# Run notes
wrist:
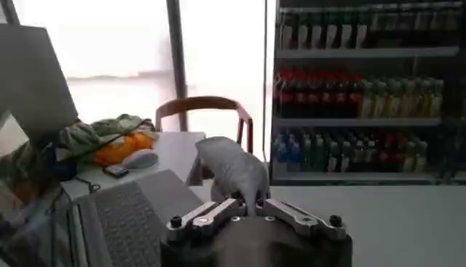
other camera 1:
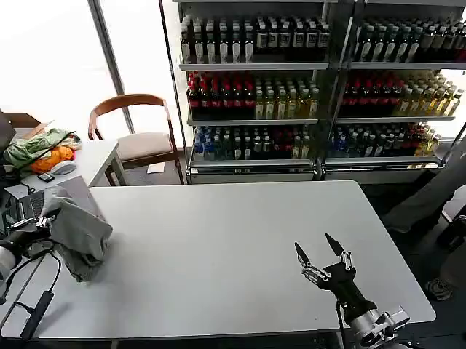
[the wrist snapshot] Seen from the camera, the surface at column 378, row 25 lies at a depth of 116 centimeters.
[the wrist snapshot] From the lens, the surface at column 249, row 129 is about 141 centimeters away.
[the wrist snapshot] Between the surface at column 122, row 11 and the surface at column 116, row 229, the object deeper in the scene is the surface at column 122, row 11.
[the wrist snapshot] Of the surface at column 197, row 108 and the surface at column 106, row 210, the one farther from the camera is the surface at column 197, row 108.
